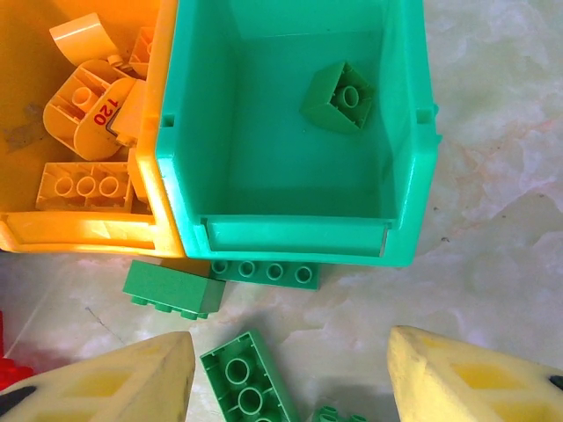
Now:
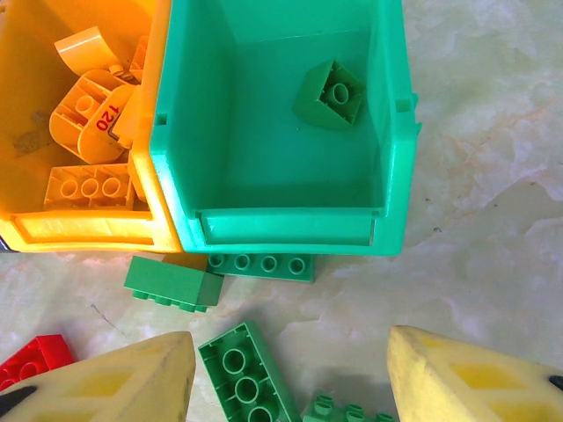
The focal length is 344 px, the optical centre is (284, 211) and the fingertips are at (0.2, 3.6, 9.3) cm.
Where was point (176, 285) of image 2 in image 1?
[177, 292]
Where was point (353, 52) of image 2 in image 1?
[363, 53]
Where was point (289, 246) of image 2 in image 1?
[298, 255]
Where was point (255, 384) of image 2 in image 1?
[259, 395]
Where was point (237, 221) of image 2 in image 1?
[245, 229]
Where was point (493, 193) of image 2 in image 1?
[501, 204]
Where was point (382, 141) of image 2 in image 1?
[396, 150]
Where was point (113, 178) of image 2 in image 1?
[111, 176]
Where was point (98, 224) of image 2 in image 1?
[95, 226]
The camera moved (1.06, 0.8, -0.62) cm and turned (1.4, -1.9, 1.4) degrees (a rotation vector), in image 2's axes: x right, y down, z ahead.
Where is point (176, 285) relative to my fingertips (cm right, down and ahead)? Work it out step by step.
Same point in image 1: (177, 292)
Lens distortion: small
Without the rotation = (177, 292) rotated by (-1.4, 1.9, -1.4) degrees = (191, 303)
Disparity in y = 303 - 285 = 18 px
Pixels from centre = 303 - 211 = 92 px
Depth = (focal length × move down - pixels from centre × move ahead) / disparity = (344 × 0.8 - 92 × (-0.62)) / 18 = (275.2 - (-57.04)) / 18 = 332.24 / 18 = 18.5 cm
Right of the camera = (x - centre x) × depth / focal length = (176 - 284) × 18.5 / 344 = -5.8 cm
Down from the camera = (y - centre y) × depth / focal length = (285 - 211) × 18.5 / 344 = 4.0 cm
Offset = (right, down, depth) - fingertips = (-5.8, 4.0, 18.5) - (0.2, 3.6, 9.3) = (-6.0, 0.4, 9.2) cm
Between the fingers? no
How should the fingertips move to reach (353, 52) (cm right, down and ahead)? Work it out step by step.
Same point in image 1: (363, 53)
Lens distortion: small
Without the rotation = (363, 53) rotated by (-1.4, 1.9, -1.4) degrees = (370, 60)
Disparity in x = 370 - 353 = 17 px
Pixels from centre = 370 - 284 = 86 px
Depth = (focal length × move right - pixels from centre × move ahead) / disparity = (344 × 1.06 - 86 × (-0.62)) / 17 = (364.64 - (-53.32)) / 17 = 417.96 / 17 = 24.6 cm
Right of the camera = (x - centre x) × depth / focal length = (353 - 284) × 24.6 / 344 = 4.9 cm
Down from the camera = (y - centre y) × depth / focal length = (52 - 211) × 24.6 / 344 = -11.4 cm
Offset = (right, down, depth) - fingertips = (4.9, -11.4, 24.6) - (0.2, 3.6, 9.3) = (4.7, -15.0, 15.3) cm
Between the fingers? no
